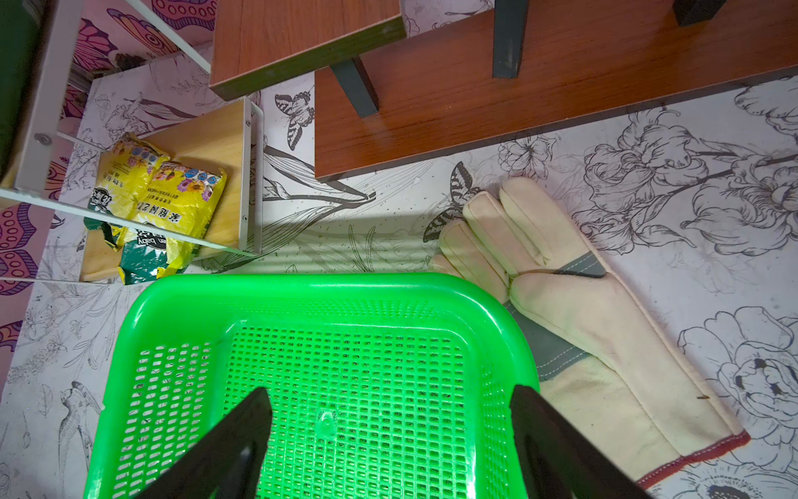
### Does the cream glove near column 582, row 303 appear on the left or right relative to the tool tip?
right

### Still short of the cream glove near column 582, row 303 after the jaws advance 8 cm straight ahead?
yes

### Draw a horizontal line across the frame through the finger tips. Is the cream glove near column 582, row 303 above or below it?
above

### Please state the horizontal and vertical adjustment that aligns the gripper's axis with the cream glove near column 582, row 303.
15.6 cm to the right / 5.7 cm down

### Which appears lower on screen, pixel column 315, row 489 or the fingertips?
pixel column 315, row 489

